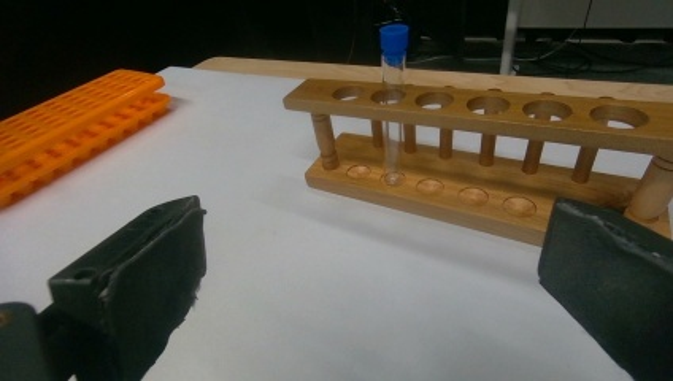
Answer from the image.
### Which of pixel 129,297 or the wooden rack @ 494,119 is the shorter distance from the camera? Answer in JSON.
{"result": "pixel 129,297"}

### Compare the depth of pixel 481,261 and pixel 105,94. Which is farther? Answer in JSON.
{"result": "pixel 105,94"}

### Which is nearest the camera out of pixel 461,18 and pixel 624,307? Answer in JSON.
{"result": "pixel 624,307"}

### What depth does the camera see pixel 461,229 at? Measure in centimeters. Answer in JSON.
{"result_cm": 23.8}

